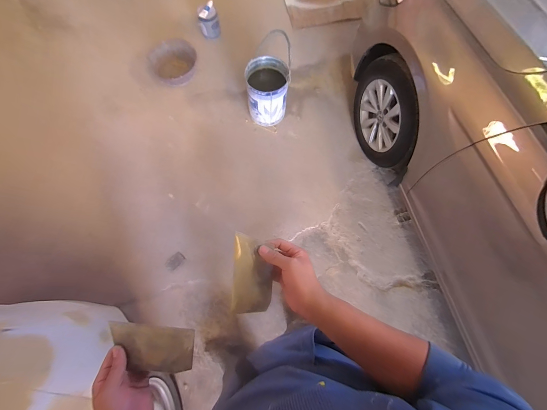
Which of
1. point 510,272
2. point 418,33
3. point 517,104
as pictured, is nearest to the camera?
point 517,104

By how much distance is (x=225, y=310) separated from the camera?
148.7 cm

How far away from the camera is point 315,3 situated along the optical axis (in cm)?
207.3

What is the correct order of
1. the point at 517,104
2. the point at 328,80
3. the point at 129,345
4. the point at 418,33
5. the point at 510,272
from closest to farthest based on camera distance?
the point at 129,345 < the point at 517,104 < the point at 510,272 < the point at 418,33 < the point at 328,80

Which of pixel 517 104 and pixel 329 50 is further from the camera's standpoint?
pixel 329 50

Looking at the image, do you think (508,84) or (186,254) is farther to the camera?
(186,254)

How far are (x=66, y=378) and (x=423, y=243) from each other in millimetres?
1750

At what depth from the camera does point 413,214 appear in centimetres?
145.9

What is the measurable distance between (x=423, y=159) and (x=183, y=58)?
5.543ft

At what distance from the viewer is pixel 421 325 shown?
58.69 inches

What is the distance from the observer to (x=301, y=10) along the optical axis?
2.037 meters

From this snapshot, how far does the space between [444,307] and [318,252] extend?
0.753 m

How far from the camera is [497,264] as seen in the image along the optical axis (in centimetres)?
108.5

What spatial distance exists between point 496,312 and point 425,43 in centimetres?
131.3

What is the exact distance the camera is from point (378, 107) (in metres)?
1.476

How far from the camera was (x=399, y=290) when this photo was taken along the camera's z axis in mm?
1540

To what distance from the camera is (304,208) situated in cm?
162.4

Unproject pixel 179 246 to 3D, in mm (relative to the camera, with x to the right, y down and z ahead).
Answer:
(-595, 262, 1563)

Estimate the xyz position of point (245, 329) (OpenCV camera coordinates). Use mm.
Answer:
(-171, 754, 1487)

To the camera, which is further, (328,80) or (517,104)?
(328,80)

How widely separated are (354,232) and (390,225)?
0.239 metres

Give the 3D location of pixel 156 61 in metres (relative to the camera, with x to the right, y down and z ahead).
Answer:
(-0.852, -1.050, 1.798)

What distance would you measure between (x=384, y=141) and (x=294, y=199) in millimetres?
650
